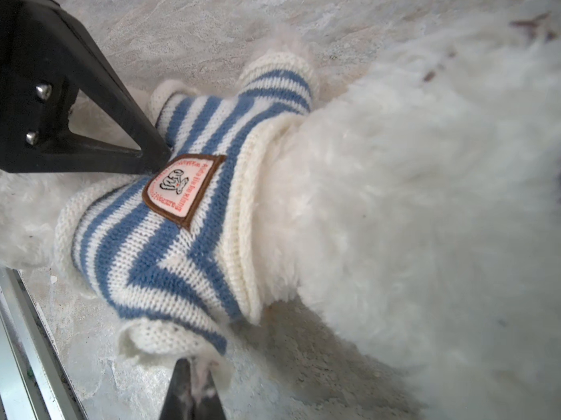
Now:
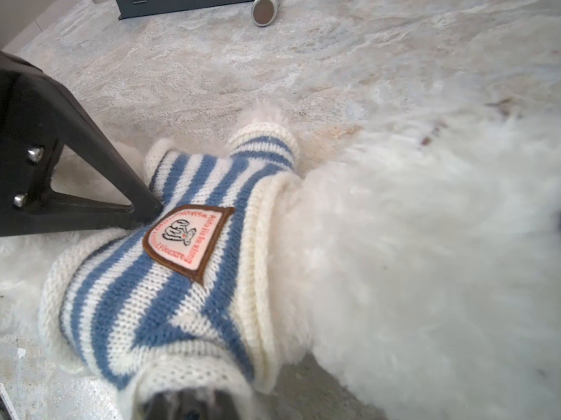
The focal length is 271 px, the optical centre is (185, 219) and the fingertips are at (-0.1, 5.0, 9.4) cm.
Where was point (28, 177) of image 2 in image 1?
[38, 115]
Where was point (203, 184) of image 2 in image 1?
[203, 129]
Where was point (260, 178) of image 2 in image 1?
[259, 122]
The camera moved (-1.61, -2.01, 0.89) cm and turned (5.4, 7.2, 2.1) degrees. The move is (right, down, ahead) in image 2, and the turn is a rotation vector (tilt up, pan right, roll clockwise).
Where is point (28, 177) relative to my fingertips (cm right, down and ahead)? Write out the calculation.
Match in image 1: (38, 115)
Lens distortion: small, but non-square pixels can throw off triangulation
Estimated depth ~ 11.4 cm
Right of the camera = (x - centre x) * depth / focal length = (28 - 185) * 11.4 / 271 = -6.6 cm
Down from the camera = (y - centre y) * depth / focal length = (177 - 219) * 11.4 / 271 = -1.8 cm
From the fingertips = (right, down, depth) - fingertips = (-6.6, -1.8, 11.4) - (-0.1, 5.0, 9.4) = (-6.5, -6.8, 2.0) cm
Would the fingertips close on that exact spot? no
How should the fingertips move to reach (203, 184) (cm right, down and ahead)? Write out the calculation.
Match in image 1: (203, 129)
Lens distortion: small, but non-square pixels can throw off triangulation
Estimated depth ~ 13.9 cm
Right of the camera = (x - centre x) * depth / focal length = (203 - 185) * 13.9 / 271 = 0.9 cm
Down from the camera = (y - centre y) * depth / focal length = (184 - 219) * 13.9 / 271 = -1.8 cm
From the fingertips = (right, down, depth) - fingertips = (0.9, -1.8, 13.9) - (-0.1, 5.0, 9.4) = (1.0, -6.8, 4.5) cm
Would the fingertips close on that exact spot? no
